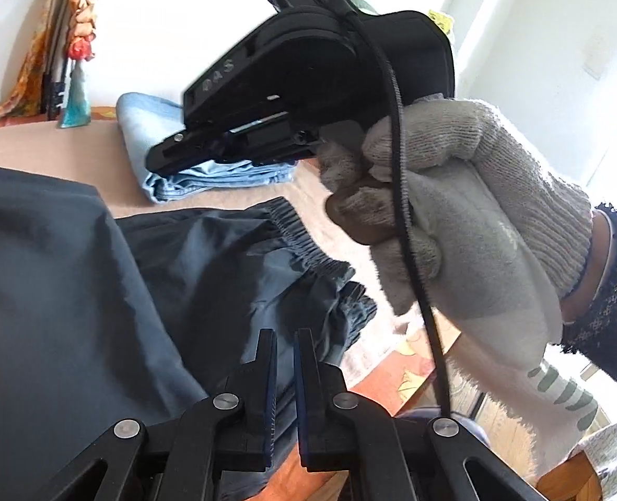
1. In this picture, how far from the camera is point (283,172)? Round it. Write numbers in words.
Eighteen inches
2. Okay, how far behind point (155,432) does point (355,294) sit? Round it. Write numbers in words.
Seven inches
3. Which of point (522,99) and point (57,105) is at the greater distance from the camera?
Point (522,99)
4. Length of the straight line joining point (522,99) and point (57,105)? Round it. Write numbers in words.
Sixty-one inches
